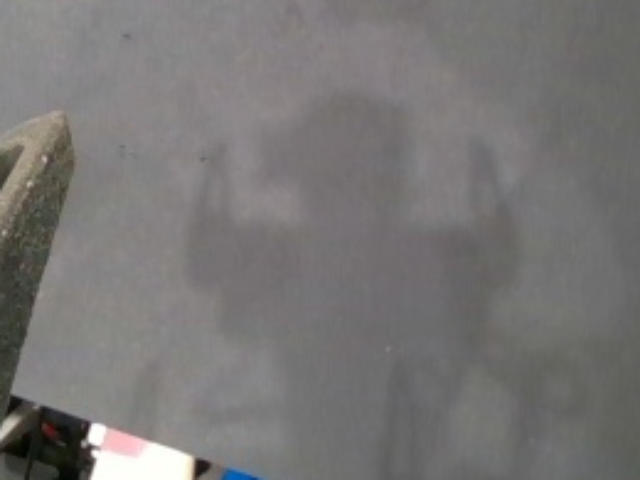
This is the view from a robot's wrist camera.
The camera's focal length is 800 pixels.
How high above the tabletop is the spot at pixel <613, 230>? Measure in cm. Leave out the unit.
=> 0.0
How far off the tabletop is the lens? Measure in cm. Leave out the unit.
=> 32.1
